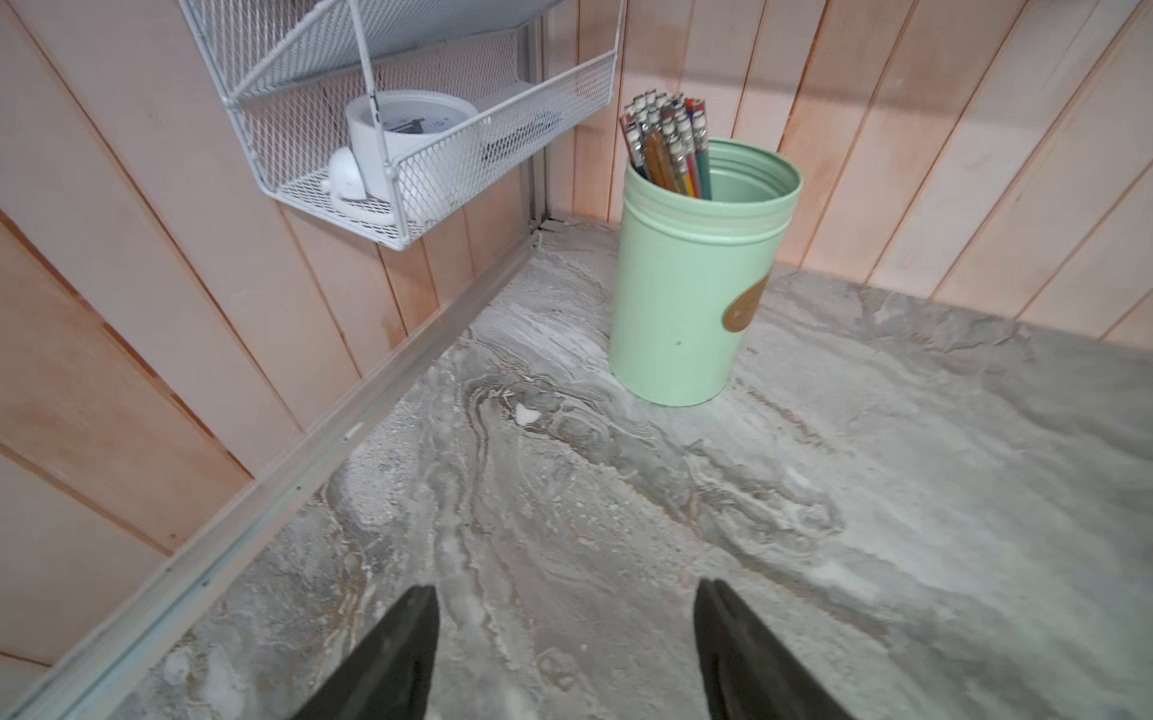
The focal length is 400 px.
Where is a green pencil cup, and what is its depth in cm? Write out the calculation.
Position in the image: (698, 248)
Endpoints: (619, 249), (762, 292)
Size in the image = sqrt((762 - 619)^2 + (292 - 249)^2) = 149 px
True size: about 9.7 cm
Depth = focal length * true size / size in the image = 400 * 9.7 / 149 = 26.0 cm
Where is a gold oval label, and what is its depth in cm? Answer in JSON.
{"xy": [738, 316], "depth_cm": 27.2}
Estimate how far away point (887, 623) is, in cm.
22.2
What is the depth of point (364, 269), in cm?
36.5
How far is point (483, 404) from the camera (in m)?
0.329
